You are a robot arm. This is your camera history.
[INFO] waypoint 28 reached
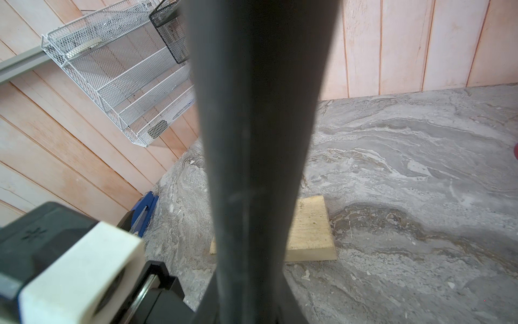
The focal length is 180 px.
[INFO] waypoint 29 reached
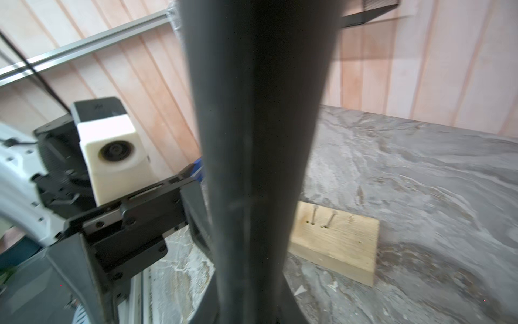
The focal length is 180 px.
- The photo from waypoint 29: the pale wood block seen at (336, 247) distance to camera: 270mm
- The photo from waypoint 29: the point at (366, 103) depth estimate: 565mm
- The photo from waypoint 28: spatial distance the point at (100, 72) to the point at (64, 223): 660mm
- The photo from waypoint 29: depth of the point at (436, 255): 253mm
